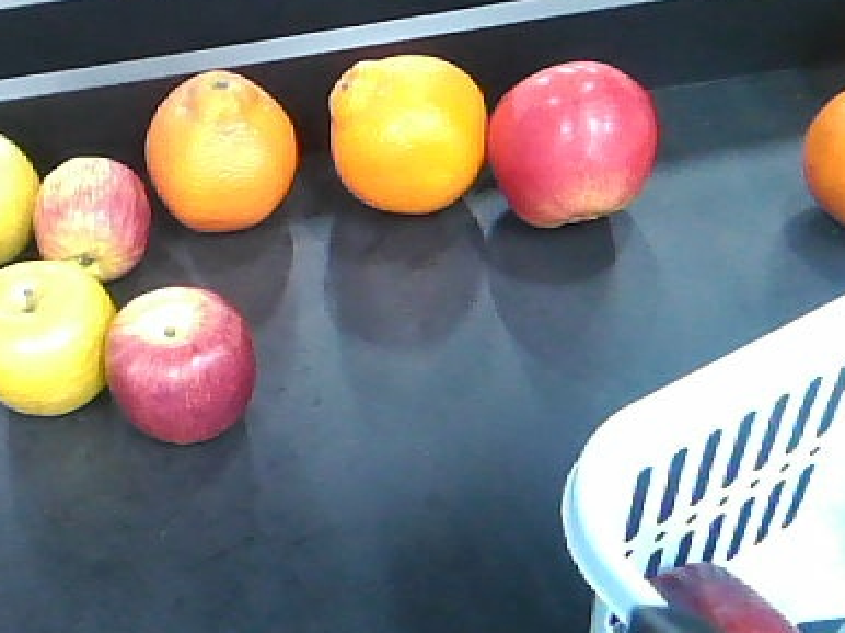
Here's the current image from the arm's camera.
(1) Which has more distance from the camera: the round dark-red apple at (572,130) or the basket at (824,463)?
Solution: the round dark-red apple
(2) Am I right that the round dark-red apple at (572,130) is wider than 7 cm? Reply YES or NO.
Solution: YES
